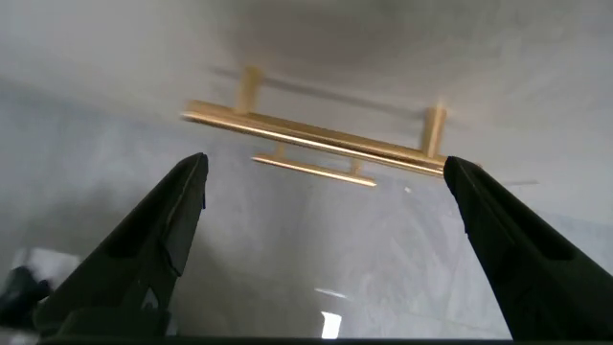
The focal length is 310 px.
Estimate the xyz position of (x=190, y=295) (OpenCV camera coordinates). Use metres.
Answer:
(-0.200, 0.217, 0.550)

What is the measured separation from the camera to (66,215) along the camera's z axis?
558mm

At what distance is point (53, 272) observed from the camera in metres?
0.553

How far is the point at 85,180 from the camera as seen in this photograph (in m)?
0.558

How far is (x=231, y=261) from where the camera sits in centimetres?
54.8

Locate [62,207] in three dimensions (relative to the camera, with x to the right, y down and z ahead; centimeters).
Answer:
(-43.1, 6.3, 55.8)

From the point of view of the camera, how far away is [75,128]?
1.828ft

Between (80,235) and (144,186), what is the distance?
142 mm

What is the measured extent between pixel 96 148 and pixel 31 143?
11.8 cm

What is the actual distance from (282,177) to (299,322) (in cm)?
25.3

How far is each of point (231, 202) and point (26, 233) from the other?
37.3 centimetres

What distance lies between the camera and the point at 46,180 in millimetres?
559

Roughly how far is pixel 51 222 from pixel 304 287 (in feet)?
1.523

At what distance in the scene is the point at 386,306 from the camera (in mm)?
541

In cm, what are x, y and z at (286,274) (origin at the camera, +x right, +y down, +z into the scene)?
(-3.0, 17.8, 54.5)

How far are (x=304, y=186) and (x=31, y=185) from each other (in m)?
0.488

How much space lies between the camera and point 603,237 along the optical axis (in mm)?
550

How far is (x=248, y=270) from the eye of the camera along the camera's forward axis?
548 millimetres
